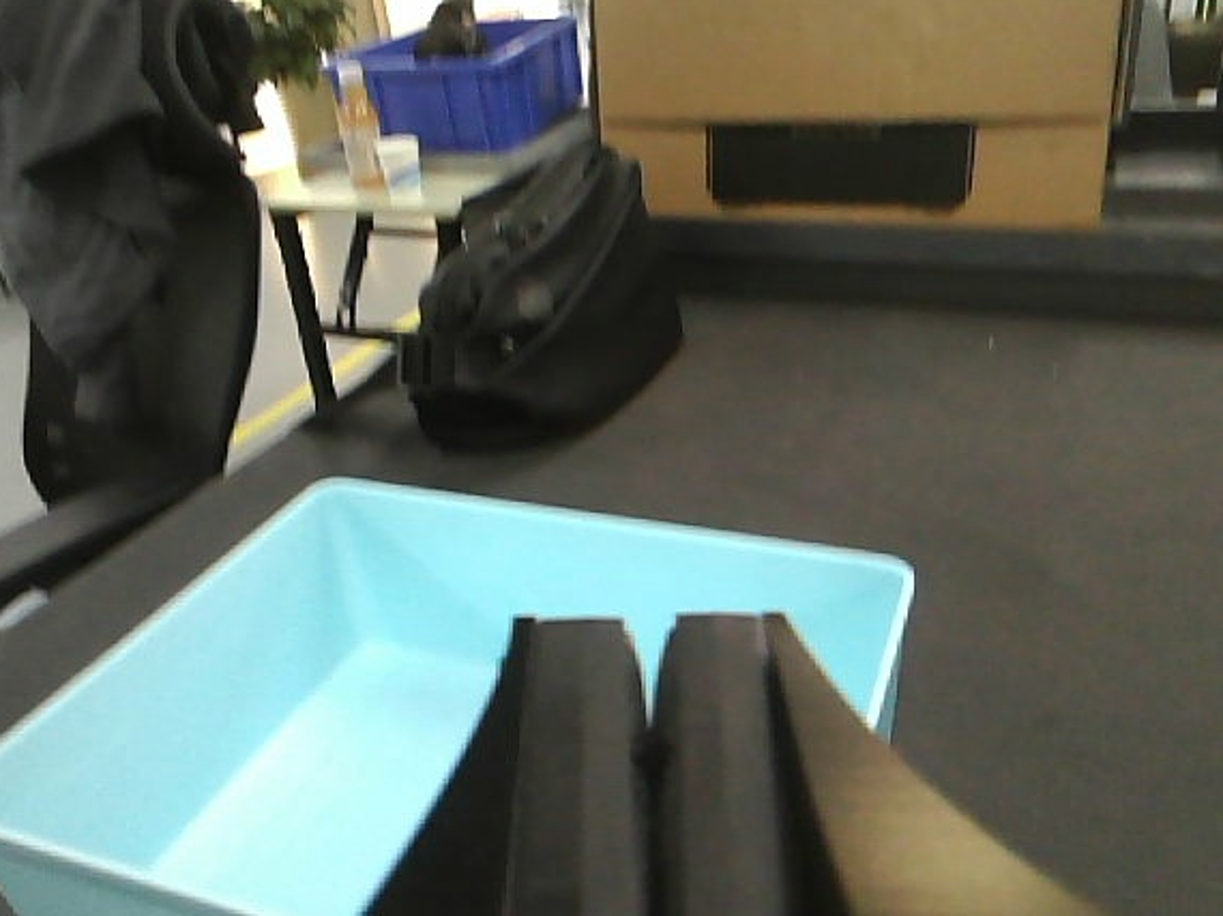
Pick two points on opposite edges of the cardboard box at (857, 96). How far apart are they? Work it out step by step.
Physical span ≈ 47.2 cm
Edges: (599, 107), (1114, 87)
Span in the image = √((1114 − 599)² + (107 − 87)²) = 515 px
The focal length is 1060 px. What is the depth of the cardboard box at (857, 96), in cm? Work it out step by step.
Distance from the camera = focal length × physical span / span in the image = 1060 × 47.2 / 515 = 97.1 cm
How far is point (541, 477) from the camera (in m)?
0.784
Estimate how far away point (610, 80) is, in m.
1.056
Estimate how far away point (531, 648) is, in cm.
10.4
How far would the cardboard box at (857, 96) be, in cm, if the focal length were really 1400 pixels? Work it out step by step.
Distance from the camera = focal length × physical span / span in the image = 1400 × 47.2 / 515 = 128.3 cm
